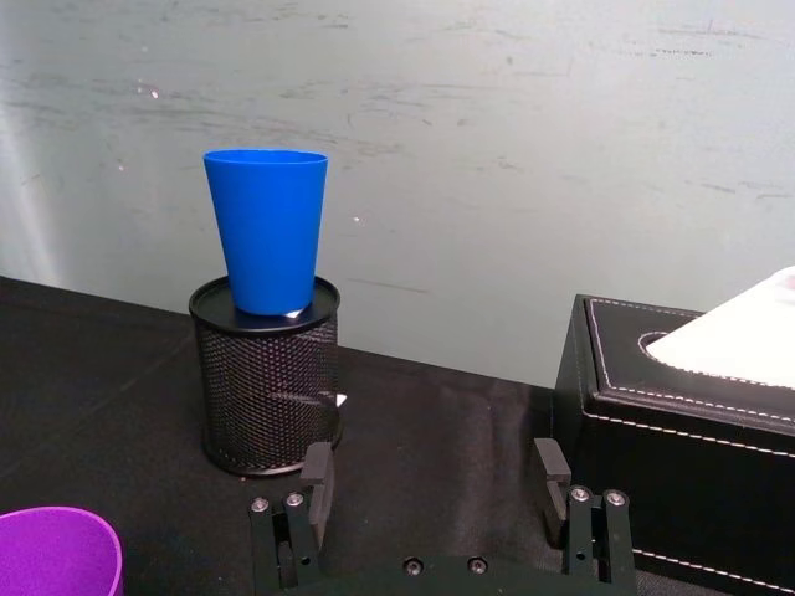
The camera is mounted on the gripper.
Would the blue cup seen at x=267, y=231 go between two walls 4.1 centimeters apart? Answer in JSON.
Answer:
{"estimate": false}
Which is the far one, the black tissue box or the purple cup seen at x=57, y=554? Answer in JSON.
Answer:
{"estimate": "black tissue box"}
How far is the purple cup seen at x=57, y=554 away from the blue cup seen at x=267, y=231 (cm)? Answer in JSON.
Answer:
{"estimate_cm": 15.2}
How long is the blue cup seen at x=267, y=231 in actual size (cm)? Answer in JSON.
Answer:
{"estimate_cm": 9.4}
